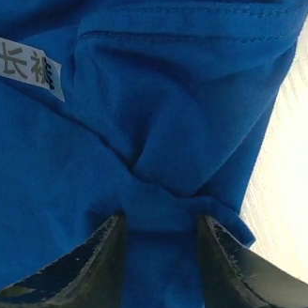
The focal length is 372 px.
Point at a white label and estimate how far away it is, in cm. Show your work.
Pixel: (23, 65)
Edge pixels: (18, 80), (31, 47)
Size in pixels = sqrt((31 - 18)**2 + (80 - 47)**2) = 35 px
Actual size ~ 1.6 cm
Depth = focal length * actual size / size in pixels = 372 * 1.6 / 35 = 17.0 cm
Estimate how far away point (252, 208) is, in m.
0.167
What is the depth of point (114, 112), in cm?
14.9
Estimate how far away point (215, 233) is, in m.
0.119
